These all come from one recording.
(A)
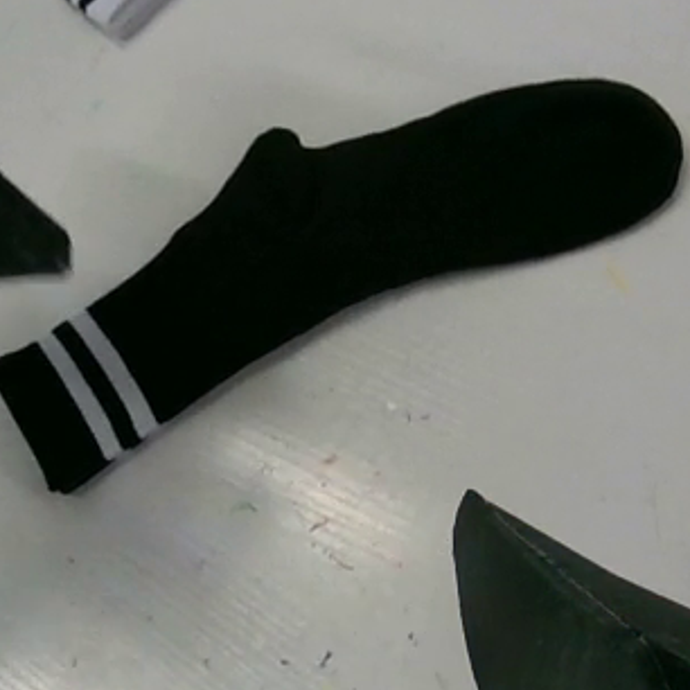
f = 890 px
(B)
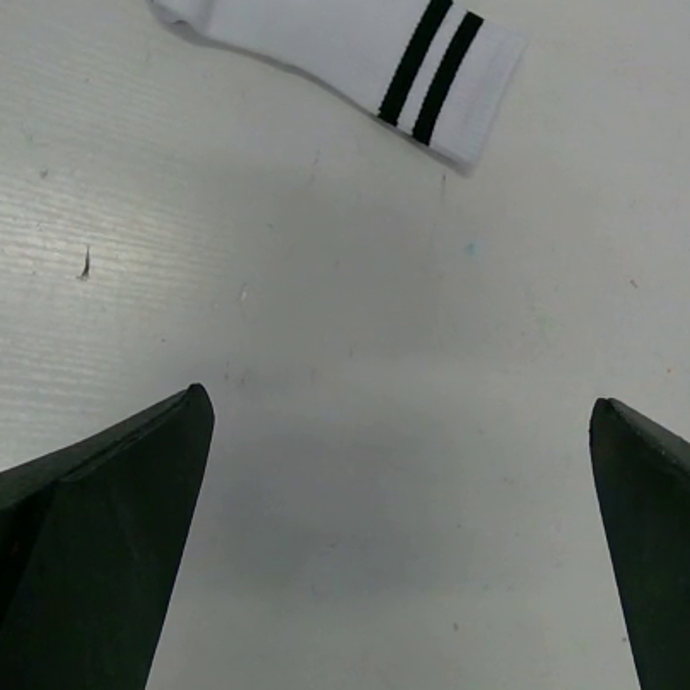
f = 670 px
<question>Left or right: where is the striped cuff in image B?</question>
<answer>Right.</answer>
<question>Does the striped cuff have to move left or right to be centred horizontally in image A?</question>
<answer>Right.</answer>
